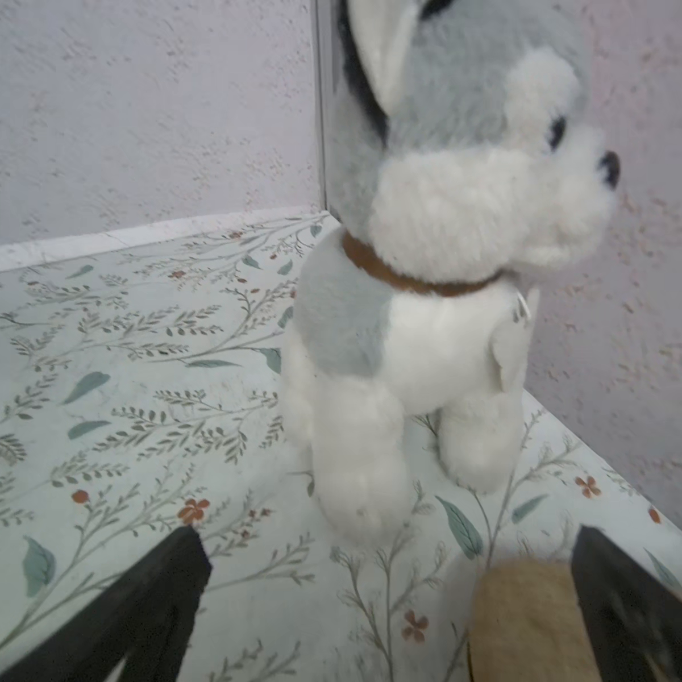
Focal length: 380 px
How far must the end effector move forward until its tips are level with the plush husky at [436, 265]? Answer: approximately 6.9 centimetres
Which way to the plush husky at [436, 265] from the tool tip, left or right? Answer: right
